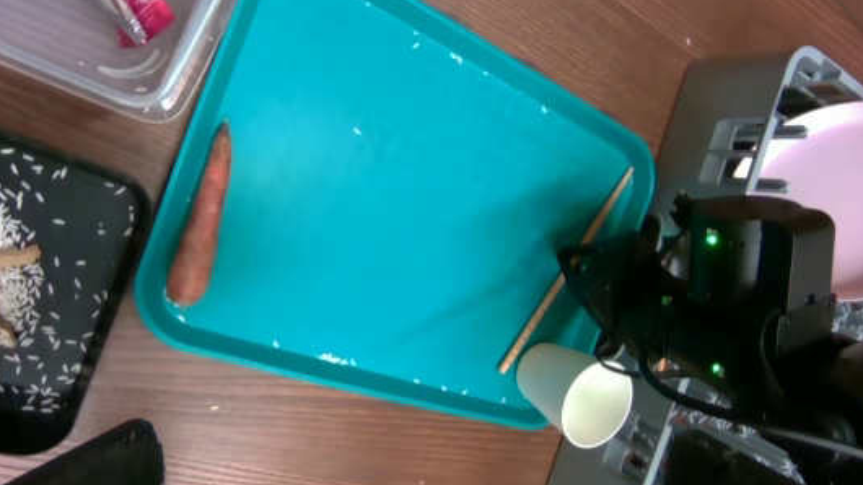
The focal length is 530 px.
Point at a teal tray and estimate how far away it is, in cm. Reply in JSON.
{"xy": [430, 168], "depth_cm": 44.0}
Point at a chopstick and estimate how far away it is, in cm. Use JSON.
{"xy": [516, 349], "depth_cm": 50.3}
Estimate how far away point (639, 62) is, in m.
0.512
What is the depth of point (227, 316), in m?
0.394
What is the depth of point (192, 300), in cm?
36.3
